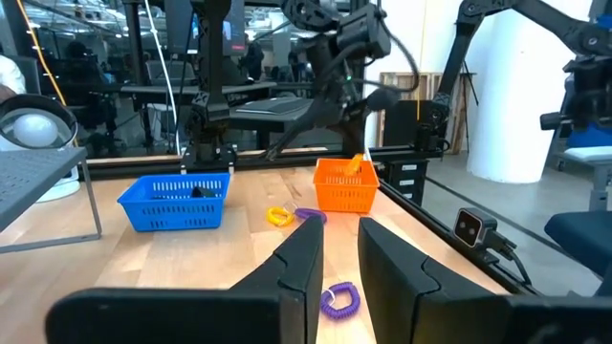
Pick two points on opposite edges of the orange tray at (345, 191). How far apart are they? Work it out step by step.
Physical span: about 10.6 cm
Opposite edges: (314, 184), (377, 187)
Apparent span = sqrt((377 - 314)^2 + (187 - 184)^2) = 63 px
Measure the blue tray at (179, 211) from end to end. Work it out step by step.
Physical span: about 14.2 cm
Opposite edges: (122, 204), (224, 199)
Apparent span = sqrt((224 - 122)^2 + (204 - 199)^2) = 102 px
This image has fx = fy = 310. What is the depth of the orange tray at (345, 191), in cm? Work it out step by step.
Distance = focal length * physical span / apparent span = 310 * 10.6 / 63 = 52.2 cm
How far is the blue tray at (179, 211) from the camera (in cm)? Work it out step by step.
Distance = focal length * physical span / apparent span = 310 * 14.2 / 102 = 43.2 cm
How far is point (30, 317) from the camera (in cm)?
30.6
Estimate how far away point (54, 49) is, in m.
2.350
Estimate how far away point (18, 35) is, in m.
2.043
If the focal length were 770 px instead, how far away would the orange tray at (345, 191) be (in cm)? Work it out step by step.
Distance = focal length * physical span / apparent span = 770 * 10.6 / 63 = 129.6 cm
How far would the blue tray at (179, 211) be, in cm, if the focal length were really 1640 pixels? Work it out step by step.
Distance = focal length * physical span / apparent span = 1640 * 14.2 / 102 = 228.3 cm
